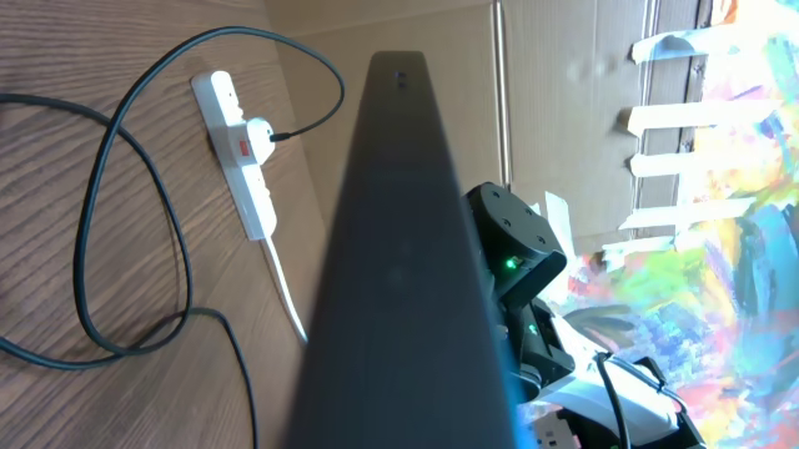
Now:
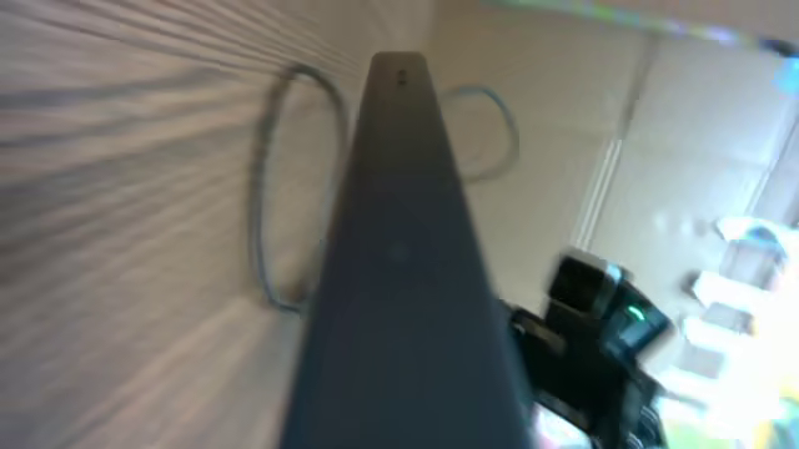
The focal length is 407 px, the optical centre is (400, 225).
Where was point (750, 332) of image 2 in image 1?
[694, 148]
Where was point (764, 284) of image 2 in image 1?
[687, 96]
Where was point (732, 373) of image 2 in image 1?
[687, 191]
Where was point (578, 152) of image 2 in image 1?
[464, 35]
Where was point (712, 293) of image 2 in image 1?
[642, 124]
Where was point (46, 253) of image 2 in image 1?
out of view
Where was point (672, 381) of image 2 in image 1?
[637, 219]
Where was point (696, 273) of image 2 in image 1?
[625, 113]
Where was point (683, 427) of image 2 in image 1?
[657, 255]
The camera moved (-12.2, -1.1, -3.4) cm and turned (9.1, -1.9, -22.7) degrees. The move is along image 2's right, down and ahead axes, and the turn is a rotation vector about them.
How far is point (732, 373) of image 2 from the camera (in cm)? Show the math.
Match in image 1: (687, 191)
Lens distortion: small
Without the rotation = (687, 191) rotated by (-9.1, 1.9, 22.7) degrees = (691, 376)
Parallax in x = 691 - 732 = -41 px
Pixels from centre = 691 - 400 = 291 px
Depth = (focal length * move right - pixels from centre * move ahead) / parallax = (407 * (-12.2) - 291 * (-3.4)) / (-41) = (-4965.4 - (-989.4)) / (-41) = -3976 / (-41) = 97.0 cm
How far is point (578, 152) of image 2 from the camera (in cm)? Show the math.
Match in image 1: (464, 35)
Lens distortion: small
Without the rotation = (464, 35) rotated by (-9.1, 1.9, 22.7) degrees = (527, 145)
Parallax in x = 527 - 578 = -51 px
Pixels from centre = 527 - 400 = 127 px
Depth = (focal length * move right - pixels from centre * move ahead) / parallax = (407 * (-12.2) - 127 * (-3.4)) / (-51) = (-4965.4 - (-431.8)) / (-51) = -4533.6 / (-51) = 88.9 cm
